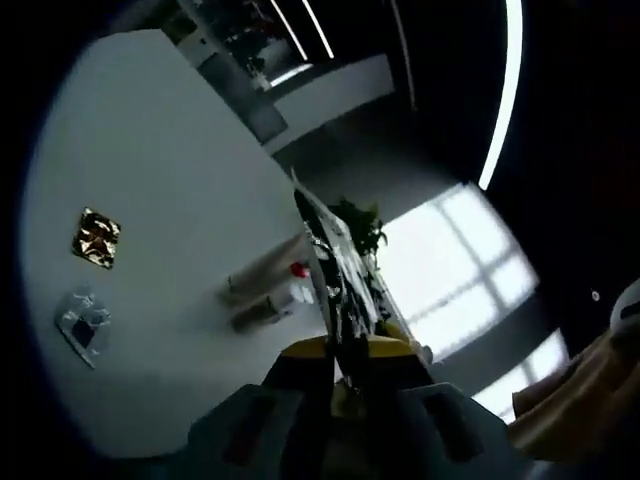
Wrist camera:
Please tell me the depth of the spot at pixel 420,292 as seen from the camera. I'd say 7.1 ft.
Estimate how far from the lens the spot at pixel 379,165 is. 9.1 ft.
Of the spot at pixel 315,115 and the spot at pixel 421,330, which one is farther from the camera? The spot at pixel 315,115 is the farther one.
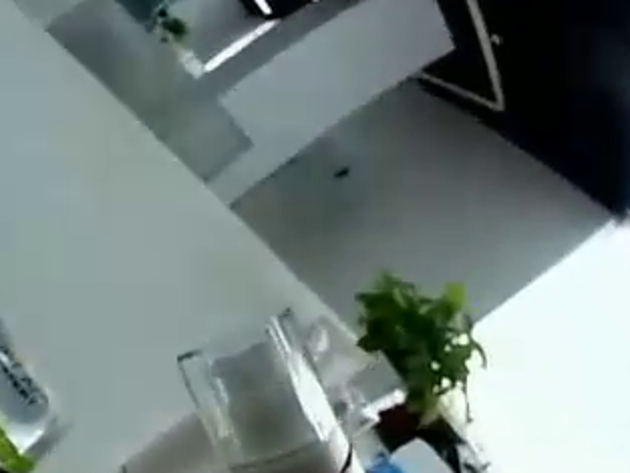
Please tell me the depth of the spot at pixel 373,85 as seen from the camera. I'd say 9.4 ft.
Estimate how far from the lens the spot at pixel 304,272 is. 10.0 ft.
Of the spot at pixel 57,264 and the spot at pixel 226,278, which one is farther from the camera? The spot at pixel 226,278 is the farther one.
